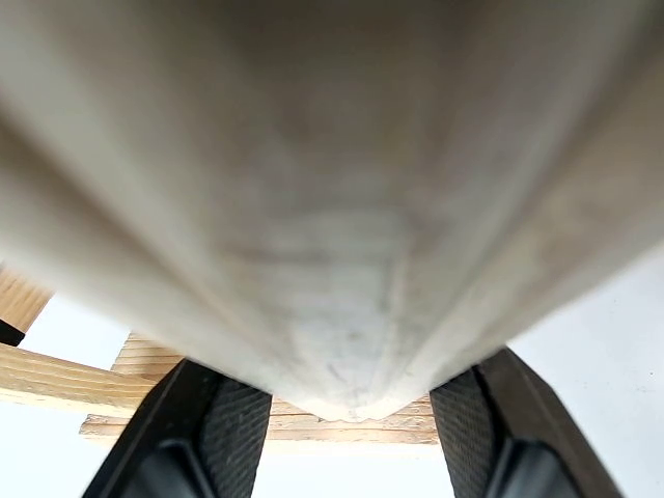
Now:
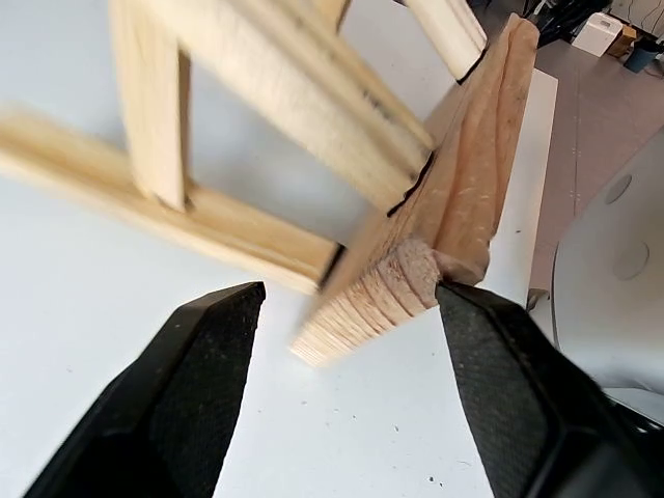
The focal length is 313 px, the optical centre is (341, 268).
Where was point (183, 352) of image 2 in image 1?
on the gripper
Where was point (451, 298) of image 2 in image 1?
on the gripper
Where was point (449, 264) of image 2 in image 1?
moved
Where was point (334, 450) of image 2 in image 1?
out of view
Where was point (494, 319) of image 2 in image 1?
on the gripper
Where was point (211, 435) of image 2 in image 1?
on the gripper
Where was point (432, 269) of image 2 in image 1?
moved
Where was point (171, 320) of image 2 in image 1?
on the gripper
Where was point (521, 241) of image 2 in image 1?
out of view
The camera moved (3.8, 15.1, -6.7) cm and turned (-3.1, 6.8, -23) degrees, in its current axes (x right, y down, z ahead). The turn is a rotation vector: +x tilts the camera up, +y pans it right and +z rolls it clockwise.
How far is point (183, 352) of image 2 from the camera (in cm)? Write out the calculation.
In image 1: it moves with the camera, so can't triangulate
Depth ≈ 6.0 cm
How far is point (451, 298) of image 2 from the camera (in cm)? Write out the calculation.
In image 1: it moves with the camera, so can't triangulate
Depth ≈ 8.6 cm
